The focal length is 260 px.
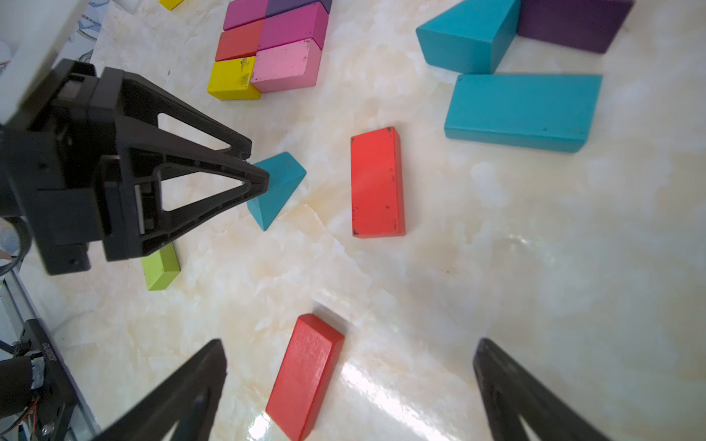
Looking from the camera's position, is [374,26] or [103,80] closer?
[103,80]

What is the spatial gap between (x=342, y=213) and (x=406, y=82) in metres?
0.092

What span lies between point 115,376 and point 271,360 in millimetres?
218

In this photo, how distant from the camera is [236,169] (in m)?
0.145

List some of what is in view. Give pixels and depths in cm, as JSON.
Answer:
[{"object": "red brick", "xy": [304, 376], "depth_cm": 15.6}, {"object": "teal triangle", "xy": [280, 186], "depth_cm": 18.8}, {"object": "loose teal brick", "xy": [517, 111], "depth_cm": 12.4}]

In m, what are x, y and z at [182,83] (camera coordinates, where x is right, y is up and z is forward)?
(-0.204, 0.154, 0.296)

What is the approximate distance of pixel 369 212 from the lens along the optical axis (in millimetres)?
151

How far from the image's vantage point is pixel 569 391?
0.115 m

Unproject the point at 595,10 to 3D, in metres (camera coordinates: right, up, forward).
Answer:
(0.105, 0.085, 0.109)

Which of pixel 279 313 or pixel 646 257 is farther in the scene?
pixel 279 313

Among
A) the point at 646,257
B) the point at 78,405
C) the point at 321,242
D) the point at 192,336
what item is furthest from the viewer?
the point at 78,405

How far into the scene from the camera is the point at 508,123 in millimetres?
125

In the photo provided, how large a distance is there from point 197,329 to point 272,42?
24.1cm

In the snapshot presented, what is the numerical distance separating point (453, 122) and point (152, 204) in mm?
158

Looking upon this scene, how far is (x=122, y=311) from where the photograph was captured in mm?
283

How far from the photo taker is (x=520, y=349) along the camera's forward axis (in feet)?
0.409

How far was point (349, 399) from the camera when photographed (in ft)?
0.517

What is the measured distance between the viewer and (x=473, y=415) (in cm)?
12.9
